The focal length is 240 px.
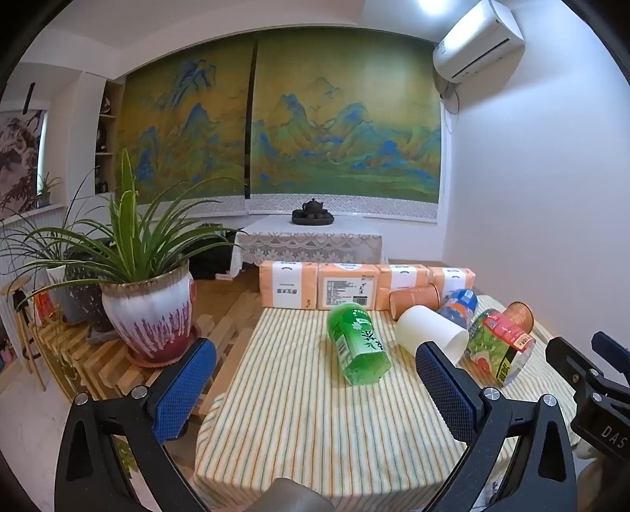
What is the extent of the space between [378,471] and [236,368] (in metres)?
0.249

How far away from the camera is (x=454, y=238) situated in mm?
1654

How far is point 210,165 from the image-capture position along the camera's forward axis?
1.673 metres

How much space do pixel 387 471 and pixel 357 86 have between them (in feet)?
6.728

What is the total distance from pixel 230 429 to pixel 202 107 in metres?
2.143

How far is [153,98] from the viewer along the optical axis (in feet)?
4.712

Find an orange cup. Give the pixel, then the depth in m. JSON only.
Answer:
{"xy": [415, 299], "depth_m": 0.415}

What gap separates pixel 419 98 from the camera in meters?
1.442

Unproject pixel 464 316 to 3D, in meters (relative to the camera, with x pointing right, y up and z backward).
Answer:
(0.241, -0.079, -0.339)

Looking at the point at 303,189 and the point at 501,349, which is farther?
the point at 303,189

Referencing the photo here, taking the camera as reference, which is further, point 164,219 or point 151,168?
point 151,168

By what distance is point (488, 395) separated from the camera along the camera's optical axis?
5.9 cm

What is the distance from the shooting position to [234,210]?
179.1cm

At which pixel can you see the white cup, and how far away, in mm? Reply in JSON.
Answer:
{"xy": [431, 335], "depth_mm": 289}

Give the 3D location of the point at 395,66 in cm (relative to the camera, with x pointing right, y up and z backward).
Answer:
(63.5, 161.6, -136.0)

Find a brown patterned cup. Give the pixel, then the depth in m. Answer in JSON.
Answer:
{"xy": [519, 315], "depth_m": 0.312}

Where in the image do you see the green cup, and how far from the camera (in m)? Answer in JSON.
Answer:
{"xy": [358, 342], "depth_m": 0.284}

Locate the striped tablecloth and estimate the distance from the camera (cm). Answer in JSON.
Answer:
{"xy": [299, 425], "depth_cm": 22.5}

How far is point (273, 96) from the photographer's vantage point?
1.493m

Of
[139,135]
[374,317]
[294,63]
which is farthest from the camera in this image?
[139,135]

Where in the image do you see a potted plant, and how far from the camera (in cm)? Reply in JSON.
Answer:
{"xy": [149, 310], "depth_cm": 26.1}

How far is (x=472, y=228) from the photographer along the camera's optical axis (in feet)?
4.610

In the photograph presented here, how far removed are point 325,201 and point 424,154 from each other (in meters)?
0.880
